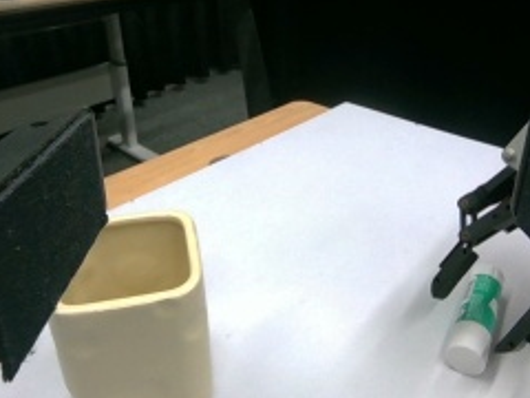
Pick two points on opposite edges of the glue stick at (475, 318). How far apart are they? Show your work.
Physical size ≈ 2.6 cm
Opposite edges: (458, 313), (495, 325)
Size in pixels = √((495 − 458)² + (325 − 313)²) = 39 px
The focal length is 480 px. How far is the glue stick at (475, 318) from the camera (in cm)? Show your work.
Distance = focal length × physical size ÷ size in pixels = 480 × 2.6 ÷ 39 = 32.0 cm
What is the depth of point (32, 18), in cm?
108.6
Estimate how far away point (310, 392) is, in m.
0.313
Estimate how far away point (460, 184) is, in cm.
54.5
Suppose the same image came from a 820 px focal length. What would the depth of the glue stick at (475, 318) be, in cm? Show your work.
Distance = focal length × physical size ÷ size in pixels = 820 × 2.6 ÷ 39 = 54.7 cm
